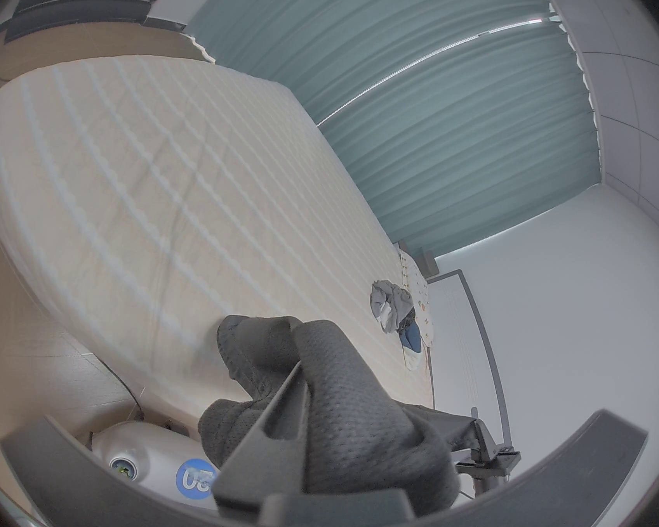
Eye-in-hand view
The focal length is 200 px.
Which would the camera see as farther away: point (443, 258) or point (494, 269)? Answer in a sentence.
Point (443, 258) is farther.
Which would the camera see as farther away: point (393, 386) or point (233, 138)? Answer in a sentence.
Point (393, 386) is farther.
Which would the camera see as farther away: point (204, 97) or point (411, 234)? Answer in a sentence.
Point (411, 234) is farther.
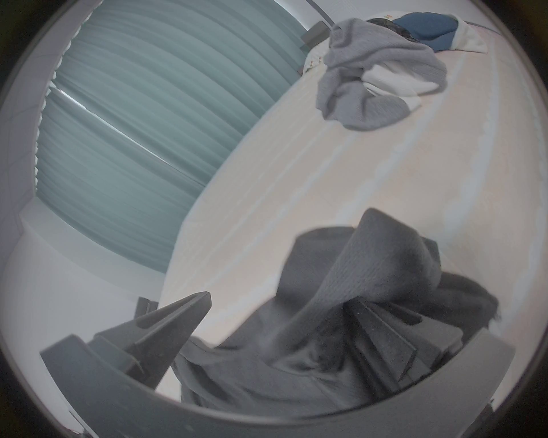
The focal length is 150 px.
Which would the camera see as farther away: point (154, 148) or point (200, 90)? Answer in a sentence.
Point (154, 148) is farther.
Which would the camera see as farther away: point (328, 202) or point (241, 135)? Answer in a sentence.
Point (241, 135) is farther.
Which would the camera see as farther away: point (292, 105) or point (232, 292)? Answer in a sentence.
Point (292, 105) is farther.
